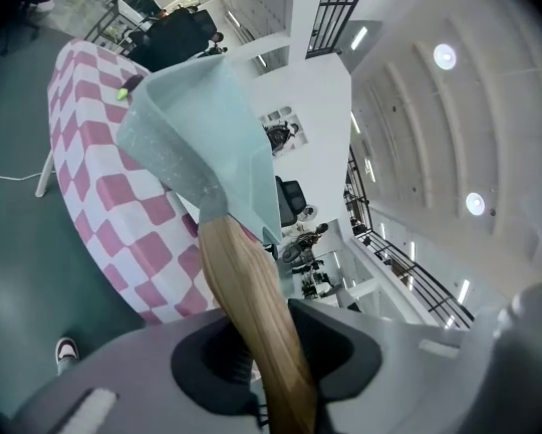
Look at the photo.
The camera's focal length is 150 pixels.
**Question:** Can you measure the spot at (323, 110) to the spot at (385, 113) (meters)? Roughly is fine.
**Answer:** Roughly 4.53 m.

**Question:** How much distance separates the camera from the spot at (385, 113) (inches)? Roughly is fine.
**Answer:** The depth is 193 in.

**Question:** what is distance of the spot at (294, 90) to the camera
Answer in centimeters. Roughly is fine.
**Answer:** The camera is 296 cm from the spot at (294, 90).

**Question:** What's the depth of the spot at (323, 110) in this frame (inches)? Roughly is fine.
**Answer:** I'd estimate 122 in.

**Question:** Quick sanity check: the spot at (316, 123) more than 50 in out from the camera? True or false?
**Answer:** True.

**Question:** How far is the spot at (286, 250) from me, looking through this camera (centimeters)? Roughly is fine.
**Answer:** 311 cm or so.

